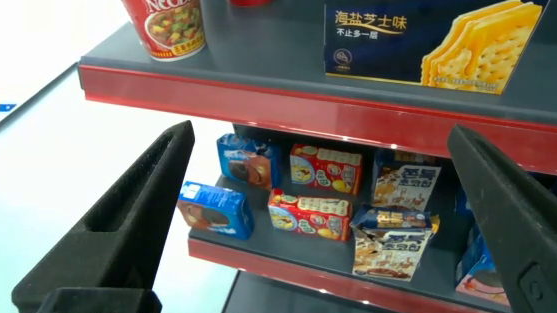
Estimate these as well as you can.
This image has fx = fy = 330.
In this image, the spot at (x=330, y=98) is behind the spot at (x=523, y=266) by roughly 9in.
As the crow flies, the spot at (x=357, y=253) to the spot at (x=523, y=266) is 19in.
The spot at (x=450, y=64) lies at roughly 11in from the camera.
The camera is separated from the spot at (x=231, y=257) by 26in.
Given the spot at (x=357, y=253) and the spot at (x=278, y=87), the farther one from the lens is the spot at (x=357, y=253).
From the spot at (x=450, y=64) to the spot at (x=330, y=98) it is 4in.
